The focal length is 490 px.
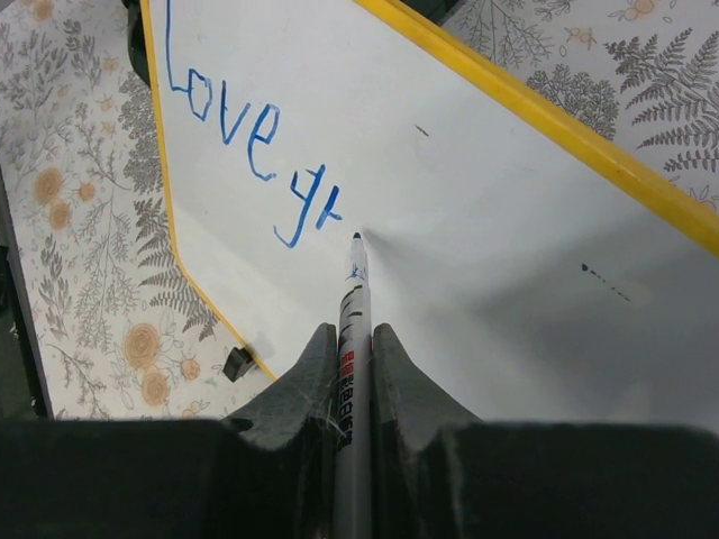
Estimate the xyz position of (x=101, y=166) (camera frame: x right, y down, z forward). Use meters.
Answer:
(-0.258, -0.103, 0.484)

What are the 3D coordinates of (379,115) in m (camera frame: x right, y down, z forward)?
(0.007, -0.051, 0.162)

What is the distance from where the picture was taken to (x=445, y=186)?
154mm

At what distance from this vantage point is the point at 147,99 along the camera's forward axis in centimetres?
48.0

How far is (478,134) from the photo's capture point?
0.450ft

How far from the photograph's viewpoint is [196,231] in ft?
1.09

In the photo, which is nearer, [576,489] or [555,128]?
[576,489]

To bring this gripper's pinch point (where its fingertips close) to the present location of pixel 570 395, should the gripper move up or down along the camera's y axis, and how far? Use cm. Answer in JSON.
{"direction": "down", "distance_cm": 2.0}

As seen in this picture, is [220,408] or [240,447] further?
[220,408]

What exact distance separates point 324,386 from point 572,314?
83 millimetres

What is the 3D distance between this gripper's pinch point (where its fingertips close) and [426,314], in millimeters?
49

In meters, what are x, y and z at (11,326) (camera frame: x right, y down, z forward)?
(-0.348, 0.057, 0.480)

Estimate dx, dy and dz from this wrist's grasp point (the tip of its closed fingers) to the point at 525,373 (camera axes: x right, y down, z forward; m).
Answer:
(0.057, 0.015, 0.015)

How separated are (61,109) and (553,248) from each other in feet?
1.84

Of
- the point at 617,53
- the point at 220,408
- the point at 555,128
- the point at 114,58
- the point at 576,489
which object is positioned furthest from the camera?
the point at 114,58

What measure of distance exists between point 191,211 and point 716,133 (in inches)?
13.80

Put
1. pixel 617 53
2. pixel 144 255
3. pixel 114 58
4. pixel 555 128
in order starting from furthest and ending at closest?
pixel 114 58 > pixel 144 255 > pixel 617 53 > pixel 555 128

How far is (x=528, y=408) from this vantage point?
17.0cm

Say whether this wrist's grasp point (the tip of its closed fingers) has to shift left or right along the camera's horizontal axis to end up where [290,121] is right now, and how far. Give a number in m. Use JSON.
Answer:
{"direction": "left", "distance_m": 0.027}

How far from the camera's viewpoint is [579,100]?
34.9 cm

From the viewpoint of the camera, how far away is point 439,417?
0.08 m

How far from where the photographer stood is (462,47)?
5.21 inches

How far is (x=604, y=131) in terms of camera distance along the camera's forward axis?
1.114ft

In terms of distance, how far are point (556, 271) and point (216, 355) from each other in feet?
1.08

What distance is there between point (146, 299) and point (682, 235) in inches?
16.69

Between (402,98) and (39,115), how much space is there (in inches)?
21.09

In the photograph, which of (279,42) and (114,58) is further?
(114,58)
